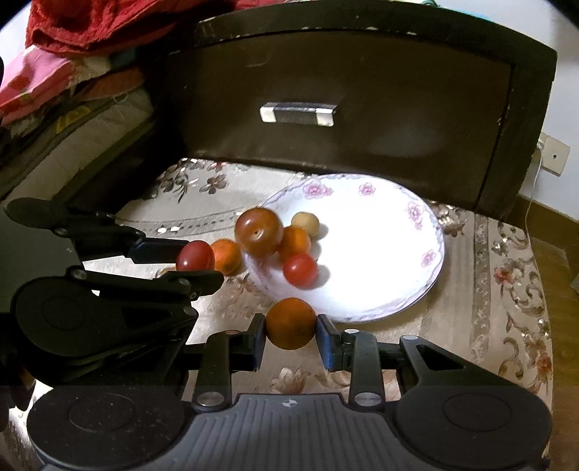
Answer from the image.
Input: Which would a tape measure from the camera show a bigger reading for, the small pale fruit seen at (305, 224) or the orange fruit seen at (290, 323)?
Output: The small pale fruit.
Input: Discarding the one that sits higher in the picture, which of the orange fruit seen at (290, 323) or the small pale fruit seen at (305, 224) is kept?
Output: The orange fruit.
